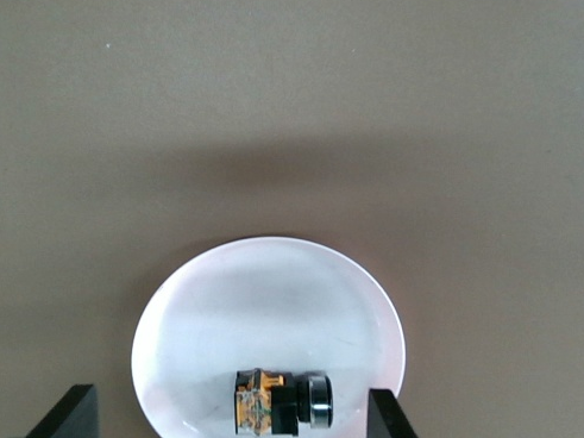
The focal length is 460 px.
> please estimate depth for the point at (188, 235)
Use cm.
30
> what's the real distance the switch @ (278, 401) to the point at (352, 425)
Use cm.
7
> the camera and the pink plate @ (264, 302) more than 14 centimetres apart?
Yes
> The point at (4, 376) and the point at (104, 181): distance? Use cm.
16
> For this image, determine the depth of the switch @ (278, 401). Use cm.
30
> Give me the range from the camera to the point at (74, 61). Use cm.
27
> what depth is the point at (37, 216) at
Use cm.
29
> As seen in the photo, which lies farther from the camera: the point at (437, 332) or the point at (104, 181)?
point at (437, 332)
